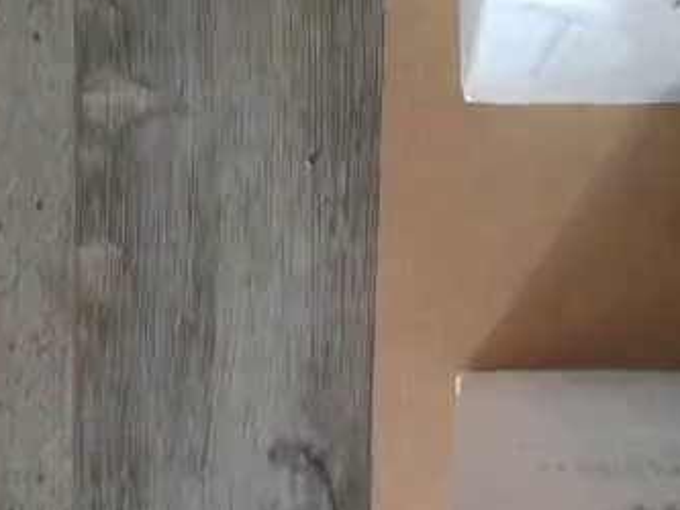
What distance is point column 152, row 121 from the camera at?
36.6 centimeters
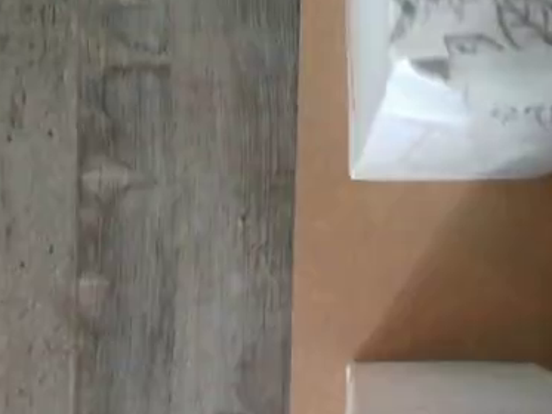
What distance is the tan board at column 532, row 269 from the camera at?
30.1 centimeters
